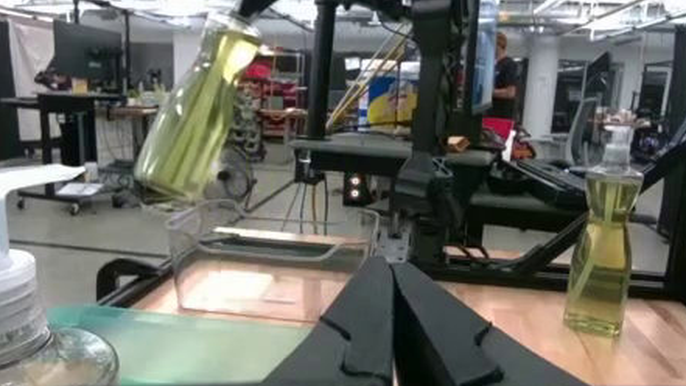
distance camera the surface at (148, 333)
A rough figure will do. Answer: 0.46 meters.
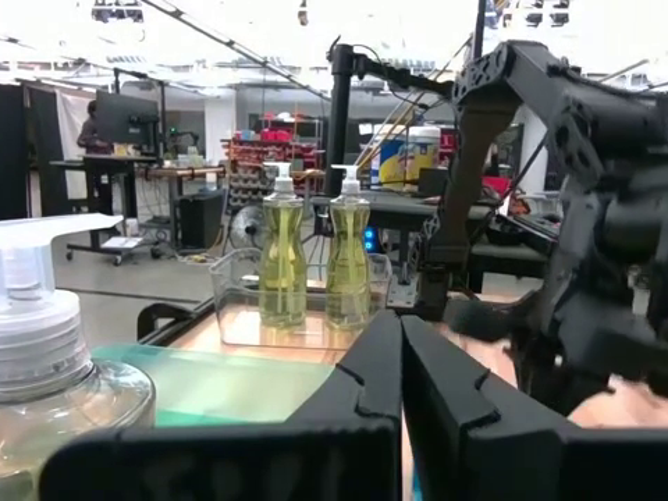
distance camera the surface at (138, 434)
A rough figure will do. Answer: 0.04 meters.
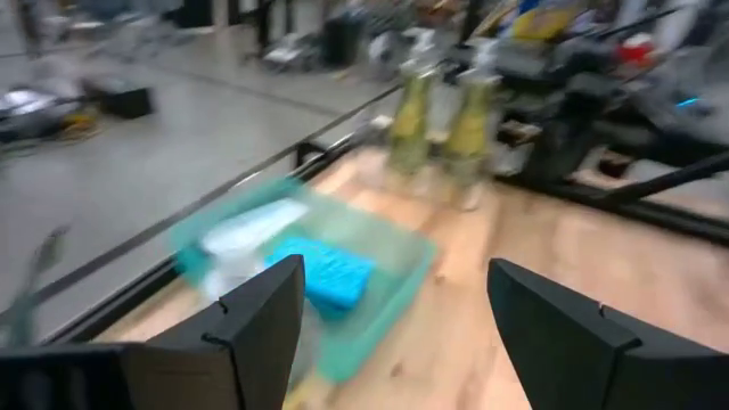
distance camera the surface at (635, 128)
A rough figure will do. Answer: 0.47 meters.
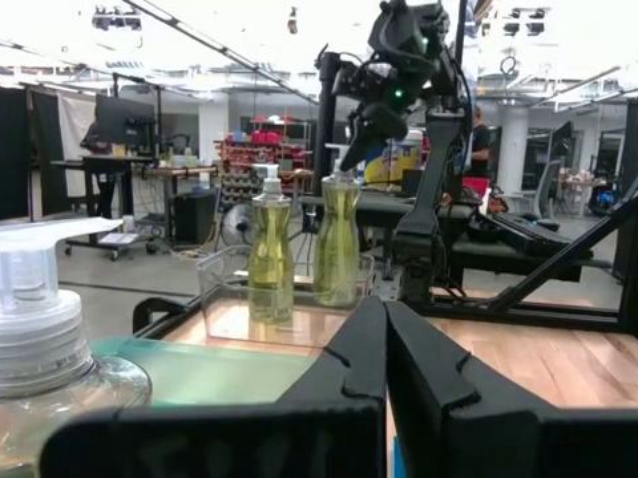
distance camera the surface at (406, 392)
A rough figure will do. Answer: 0.08 meters.
